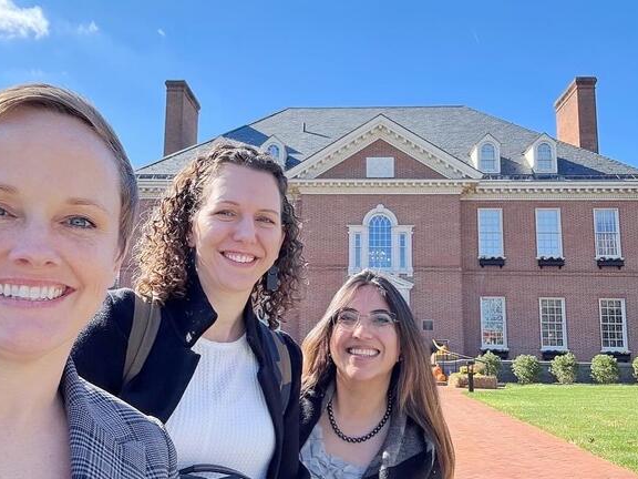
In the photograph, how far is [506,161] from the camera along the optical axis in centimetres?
2622

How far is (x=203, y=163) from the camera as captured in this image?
226cm

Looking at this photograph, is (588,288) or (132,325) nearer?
(132,325)

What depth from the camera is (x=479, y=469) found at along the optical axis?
284 inches

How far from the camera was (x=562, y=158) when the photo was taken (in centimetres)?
2619

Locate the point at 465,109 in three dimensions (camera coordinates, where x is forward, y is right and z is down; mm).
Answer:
(30682, 7556, -6695)

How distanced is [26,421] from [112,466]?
0.60 ft

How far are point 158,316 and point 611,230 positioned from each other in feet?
86.1

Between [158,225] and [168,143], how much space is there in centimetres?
2883

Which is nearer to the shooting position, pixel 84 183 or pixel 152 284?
pixel 84 183

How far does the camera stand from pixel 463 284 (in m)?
24.6

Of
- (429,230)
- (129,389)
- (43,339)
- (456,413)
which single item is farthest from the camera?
(429,230)

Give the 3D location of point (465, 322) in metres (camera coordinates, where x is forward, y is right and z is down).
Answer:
(24.37, 6.00, 3.37)

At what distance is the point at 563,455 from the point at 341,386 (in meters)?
5.95

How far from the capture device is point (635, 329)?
79.1 ft

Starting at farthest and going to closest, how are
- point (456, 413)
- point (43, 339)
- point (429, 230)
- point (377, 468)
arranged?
point (429, 230) > point (456, 413) > point (377, 468) > point (43, 339)

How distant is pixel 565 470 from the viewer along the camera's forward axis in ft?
22.9

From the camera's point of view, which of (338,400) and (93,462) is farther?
(338,400)

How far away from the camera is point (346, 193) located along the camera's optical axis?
81.1 ft

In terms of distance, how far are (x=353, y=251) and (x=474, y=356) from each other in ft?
20.9

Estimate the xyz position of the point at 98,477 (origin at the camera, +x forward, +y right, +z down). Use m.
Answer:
(1.12, -0.41, 0.44)

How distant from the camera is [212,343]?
6.77 feet

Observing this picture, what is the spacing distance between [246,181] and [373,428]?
153cm
